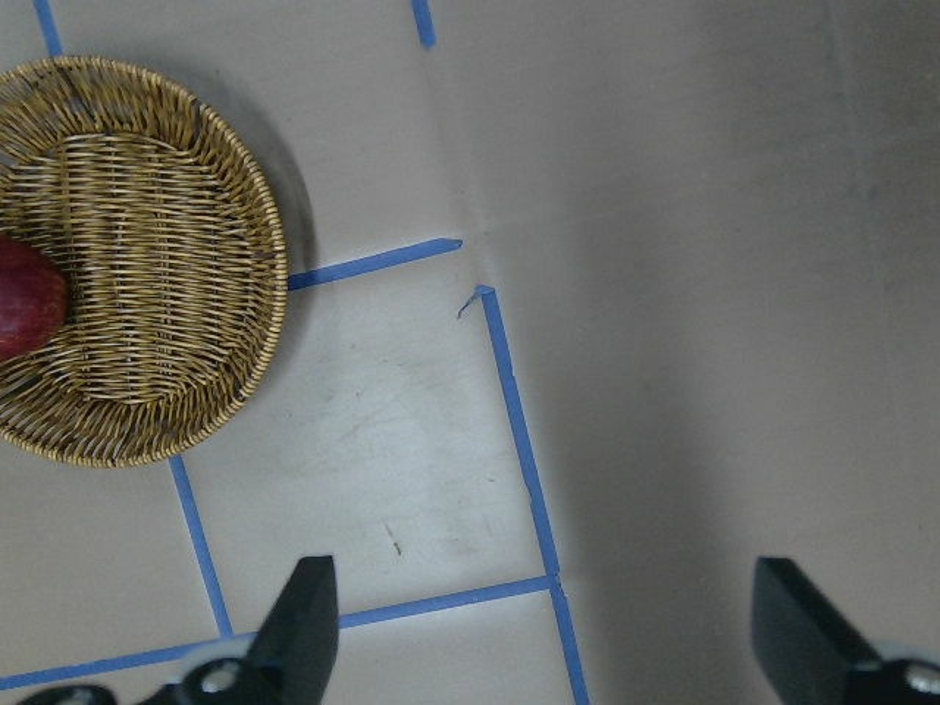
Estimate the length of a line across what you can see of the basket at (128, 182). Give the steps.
Actual span ≈ 23.5 cm
Edges: (143, 69), (143, 463)
Apparent span = 463 - 69 = 394 px
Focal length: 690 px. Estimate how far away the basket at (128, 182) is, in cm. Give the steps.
Depth = focal length × actual span / apparent span = 690 × 23.5 / 394 = 41.2 cm
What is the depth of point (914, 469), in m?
0.436
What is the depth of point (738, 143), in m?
0.413
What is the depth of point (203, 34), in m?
0.424
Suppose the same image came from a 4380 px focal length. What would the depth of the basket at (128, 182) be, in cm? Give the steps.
Depth = focal length × actual span / apparent span = 4380 × 23.5 / 394 = 261.2 cm
